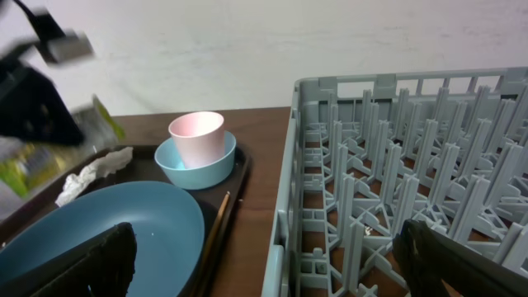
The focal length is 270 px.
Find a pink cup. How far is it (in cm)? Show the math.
Pixel: (208, 137)
Endpoints: (176, 146), (223, 130)
Size in the image = sqrt((223 - 176)^2 + (146 - 130)^2) = 50 px
True size: about 6.7 cm
Distance from the camera = focal length * true size / size in the image = 270 * 6.7 / 50 = 36.2 cm
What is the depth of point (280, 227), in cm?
18.8
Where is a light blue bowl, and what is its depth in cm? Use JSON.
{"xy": [200, 177], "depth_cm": 36.0}
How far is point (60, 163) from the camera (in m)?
0.315
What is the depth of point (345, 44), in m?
0.537
